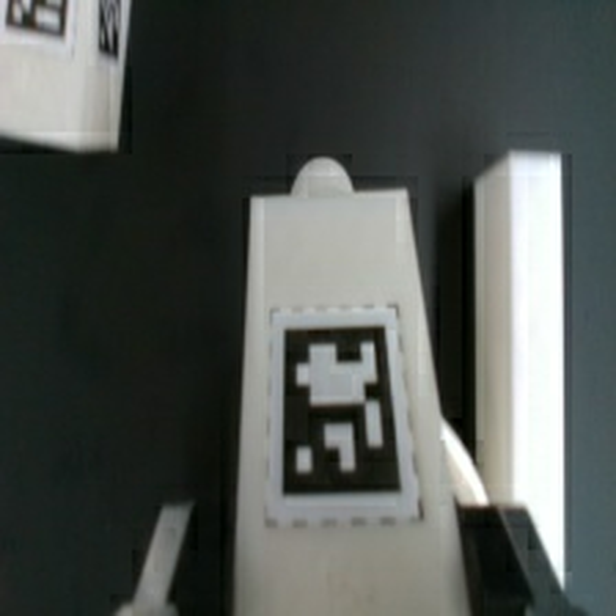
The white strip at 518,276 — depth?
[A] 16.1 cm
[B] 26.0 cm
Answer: A
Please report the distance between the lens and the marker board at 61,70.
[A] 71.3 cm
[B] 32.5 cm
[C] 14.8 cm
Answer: C
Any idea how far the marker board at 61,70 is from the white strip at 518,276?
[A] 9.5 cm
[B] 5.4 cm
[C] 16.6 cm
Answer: C
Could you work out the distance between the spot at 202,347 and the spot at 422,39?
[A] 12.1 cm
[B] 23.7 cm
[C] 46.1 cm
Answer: A
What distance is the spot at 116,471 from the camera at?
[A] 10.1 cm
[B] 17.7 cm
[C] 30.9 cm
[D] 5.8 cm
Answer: B
